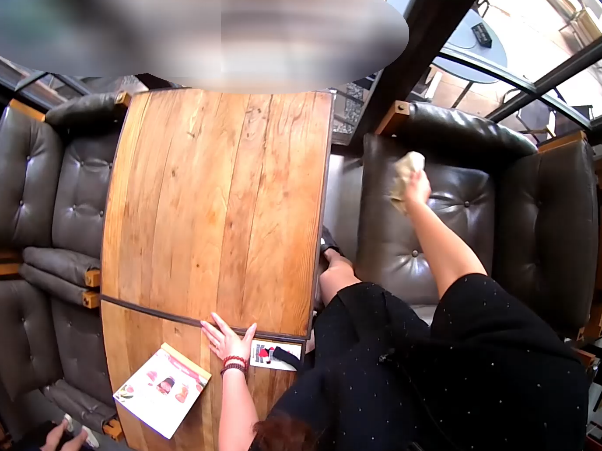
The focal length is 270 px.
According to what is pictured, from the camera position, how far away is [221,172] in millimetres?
619

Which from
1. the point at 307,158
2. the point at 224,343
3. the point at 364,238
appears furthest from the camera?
the point at 364,238

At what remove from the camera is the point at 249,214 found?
0.61 metres

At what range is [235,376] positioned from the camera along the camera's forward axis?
1.490 ft

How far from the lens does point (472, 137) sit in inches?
28.76

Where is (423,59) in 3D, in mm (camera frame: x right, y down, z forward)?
(285, -399, 502)

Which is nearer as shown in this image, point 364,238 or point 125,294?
point 125,294

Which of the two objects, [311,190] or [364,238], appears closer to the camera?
[311,190]

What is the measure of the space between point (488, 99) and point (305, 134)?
5.824ft

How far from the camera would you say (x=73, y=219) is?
0.83m

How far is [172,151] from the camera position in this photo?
24.51 inches

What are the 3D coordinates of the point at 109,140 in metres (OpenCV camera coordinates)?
(-0.874, -0.387, 0.951)

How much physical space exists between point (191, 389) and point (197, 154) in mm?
574

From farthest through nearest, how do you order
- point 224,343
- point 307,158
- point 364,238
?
1. point 364,238
2. point 307,158
3. point 224,343

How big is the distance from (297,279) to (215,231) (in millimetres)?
221

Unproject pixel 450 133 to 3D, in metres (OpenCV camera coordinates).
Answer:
(0.472, -0.299, 0.728)

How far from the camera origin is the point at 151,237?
0.61m

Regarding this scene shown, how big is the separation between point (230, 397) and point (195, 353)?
242 millimetres

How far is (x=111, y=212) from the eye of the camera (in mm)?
618

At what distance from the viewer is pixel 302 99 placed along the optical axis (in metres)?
0.62

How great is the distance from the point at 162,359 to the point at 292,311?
0.36 meters

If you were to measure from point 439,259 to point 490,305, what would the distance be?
0.620ft
